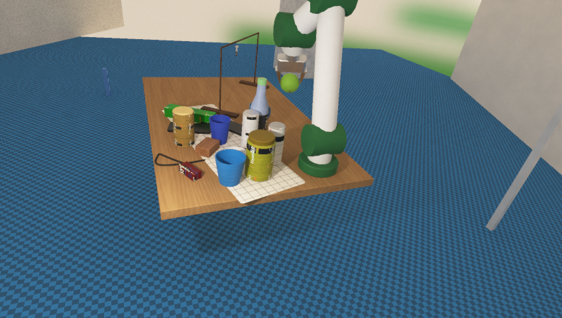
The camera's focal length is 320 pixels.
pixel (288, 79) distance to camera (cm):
117.5
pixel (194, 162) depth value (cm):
97.0
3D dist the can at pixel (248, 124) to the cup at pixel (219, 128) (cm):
10.3
